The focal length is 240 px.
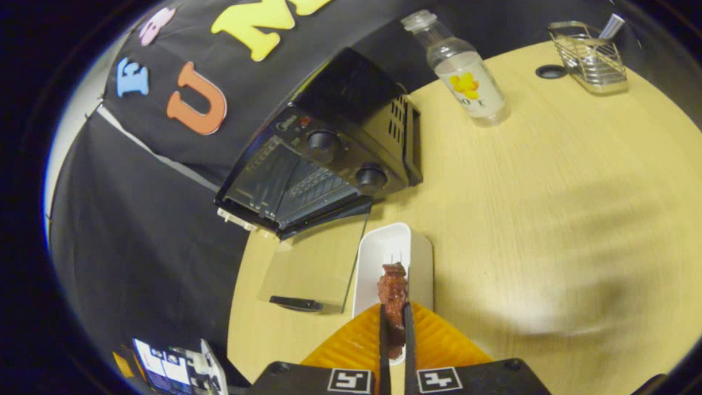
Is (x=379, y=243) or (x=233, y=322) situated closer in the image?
(x=379, y=243)

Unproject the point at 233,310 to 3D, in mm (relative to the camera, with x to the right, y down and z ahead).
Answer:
(-477, 466, 722)

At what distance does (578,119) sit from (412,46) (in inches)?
16.55

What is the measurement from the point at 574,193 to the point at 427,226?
0.165m

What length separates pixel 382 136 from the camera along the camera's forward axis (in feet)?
0.870

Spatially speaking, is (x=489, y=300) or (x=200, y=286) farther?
(x=200, y=286)

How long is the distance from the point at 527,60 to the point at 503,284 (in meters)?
0.429

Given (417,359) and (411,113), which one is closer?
(417,359)

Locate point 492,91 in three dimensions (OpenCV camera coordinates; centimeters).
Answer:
(15.3, -14.3, 20.9)

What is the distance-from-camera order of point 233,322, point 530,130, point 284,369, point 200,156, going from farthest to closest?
point 200,156 > point 233,322 > point 530,130 > point 284,369

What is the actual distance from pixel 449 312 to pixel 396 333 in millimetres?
98

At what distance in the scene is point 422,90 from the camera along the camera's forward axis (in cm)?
45.1

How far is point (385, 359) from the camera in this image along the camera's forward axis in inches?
2.95

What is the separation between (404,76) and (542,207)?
1.617 ft

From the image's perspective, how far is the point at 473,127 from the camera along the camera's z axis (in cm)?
28.0

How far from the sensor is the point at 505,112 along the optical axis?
228mm

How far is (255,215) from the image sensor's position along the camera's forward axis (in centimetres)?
45.9

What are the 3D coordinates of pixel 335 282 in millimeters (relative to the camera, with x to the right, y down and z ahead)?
(-25, 137, 319)

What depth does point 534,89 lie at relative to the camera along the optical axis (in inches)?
8.85

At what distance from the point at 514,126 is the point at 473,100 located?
0.065 m

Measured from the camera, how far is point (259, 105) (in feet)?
2.199

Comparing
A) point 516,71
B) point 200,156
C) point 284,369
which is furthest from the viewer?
point 200,156

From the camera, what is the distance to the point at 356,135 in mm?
233
